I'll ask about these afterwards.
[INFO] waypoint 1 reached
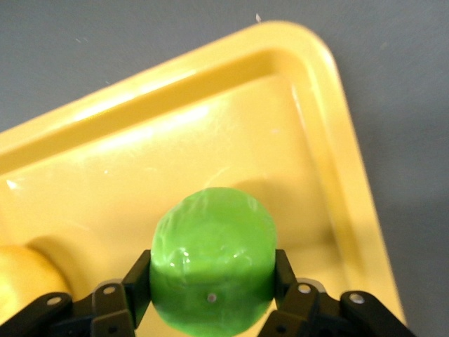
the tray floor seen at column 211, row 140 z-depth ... 0.19 m
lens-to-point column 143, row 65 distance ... 0.20 m
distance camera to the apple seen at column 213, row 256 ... 0.12 m
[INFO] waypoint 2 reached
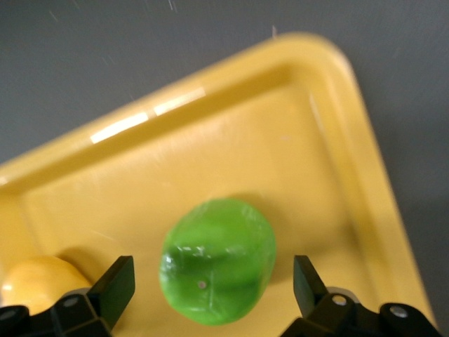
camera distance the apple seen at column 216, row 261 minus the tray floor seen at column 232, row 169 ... -0.06 m
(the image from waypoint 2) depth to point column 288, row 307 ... 0.21 m
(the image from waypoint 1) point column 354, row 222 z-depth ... 0.16 m
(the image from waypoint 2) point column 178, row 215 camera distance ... 0.22 m
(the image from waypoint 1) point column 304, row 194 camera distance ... 0.19 m
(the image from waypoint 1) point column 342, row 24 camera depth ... 0.17 m
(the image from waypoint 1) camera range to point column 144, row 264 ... 0.14 m
